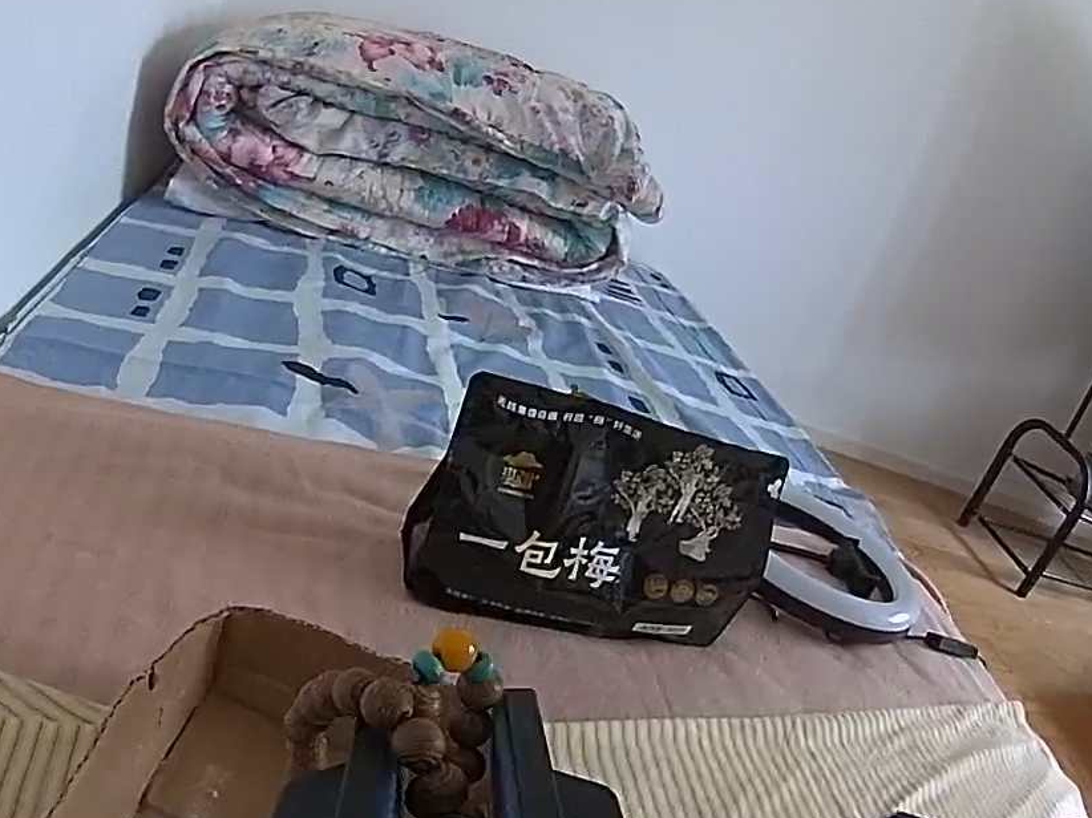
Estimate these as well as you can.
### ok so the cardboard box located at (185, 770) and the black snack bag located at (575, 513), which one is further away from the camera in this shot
the black snack bag

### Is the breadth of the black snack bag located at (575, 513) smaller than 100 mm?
no

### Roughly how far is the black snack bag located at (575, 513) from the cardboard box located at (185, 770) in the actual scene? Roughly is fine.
approx. 0.28 m

